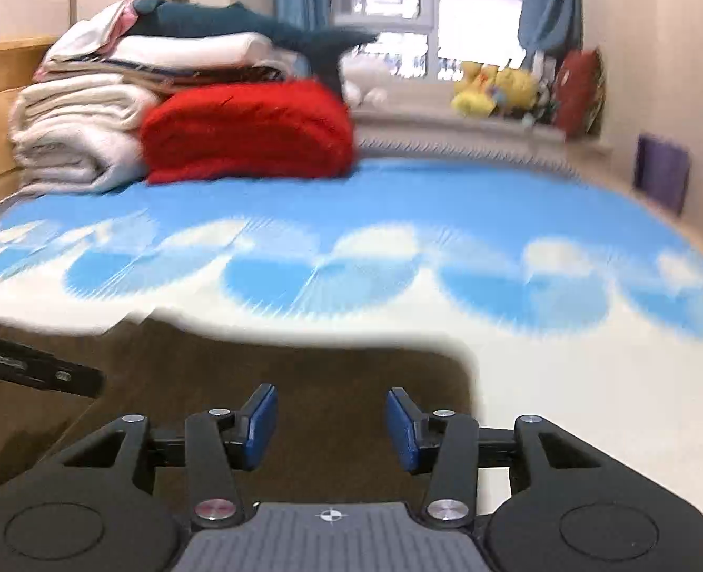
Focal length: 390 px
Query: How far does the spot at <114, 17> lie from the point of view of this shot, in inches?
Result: The depth is 34.4 in.
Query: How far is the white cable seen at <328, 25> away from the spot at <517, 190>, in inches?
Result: I can't spot any white cable.
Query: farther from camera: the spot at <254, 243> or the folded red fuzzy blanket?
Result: That's the folded red fuzzy blanket.
